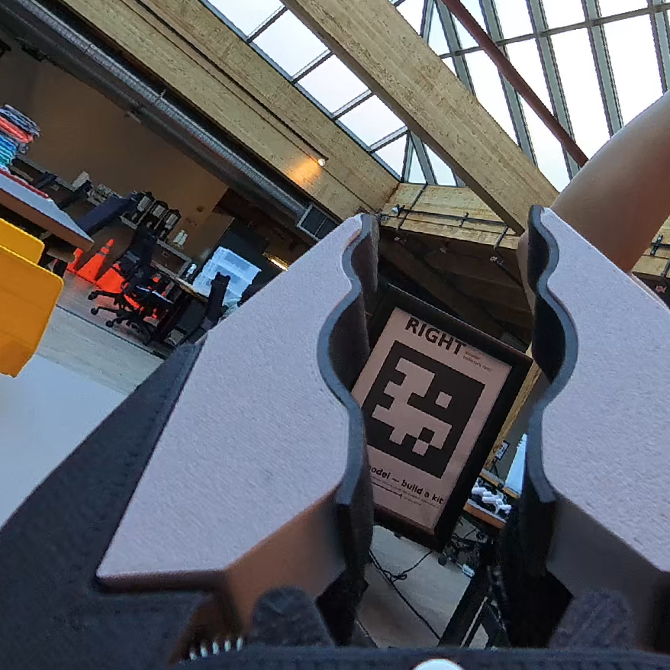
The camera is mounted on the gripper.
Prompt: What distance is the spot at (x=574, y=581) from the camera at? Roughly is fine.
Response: 3 in.

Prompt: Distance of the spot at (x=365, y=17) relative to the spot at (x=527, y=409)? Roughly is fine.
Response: 124 in.

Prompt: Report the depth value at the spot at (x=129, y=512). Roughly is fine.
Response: 3 in.

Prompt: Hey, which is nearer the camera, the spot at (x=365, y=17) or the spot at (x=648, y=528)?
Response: The spot at (x=648, y=528).

